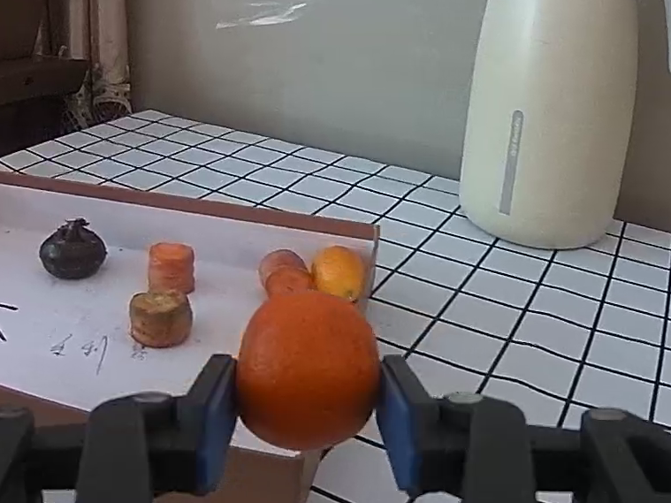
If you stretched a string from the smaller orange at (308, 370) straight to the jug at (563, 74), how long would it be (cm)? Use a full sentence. The 3D distance between the smaller orange and the jug comes to 38.6 centimetres.
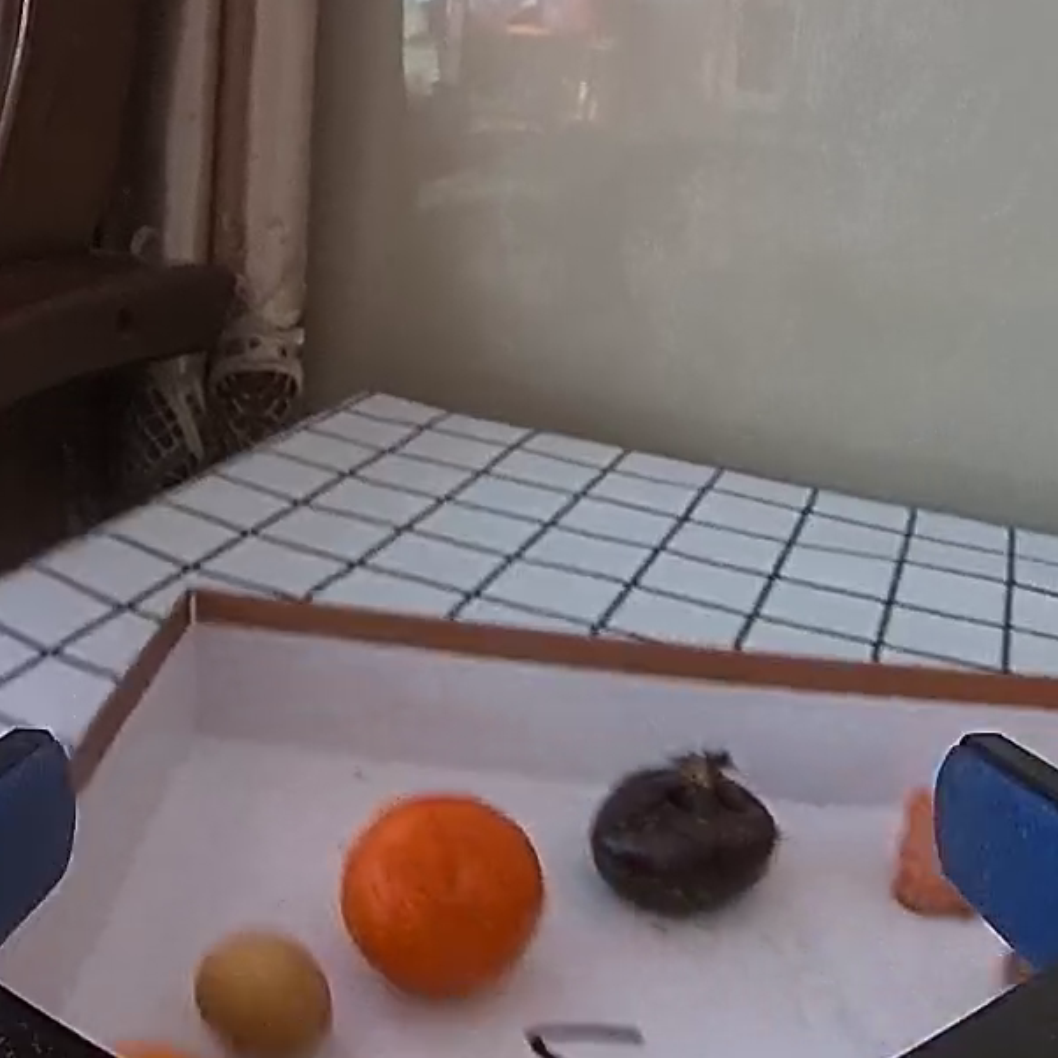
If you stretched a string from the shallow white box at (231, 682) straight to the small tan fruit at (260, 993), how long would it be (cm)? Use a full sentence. The 3D distance between the shallow white box and the small tan fruit at (260, 993) comes to 11.7 centimetres.
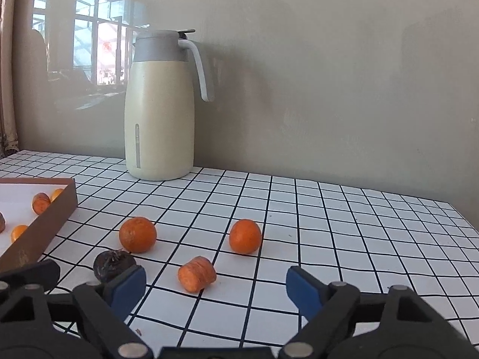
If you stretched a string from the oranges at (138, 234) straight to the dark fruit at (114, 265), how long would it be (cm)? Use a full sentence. The 3D distance between the oranges and the dark fruit comes to 5.4 centimetres.
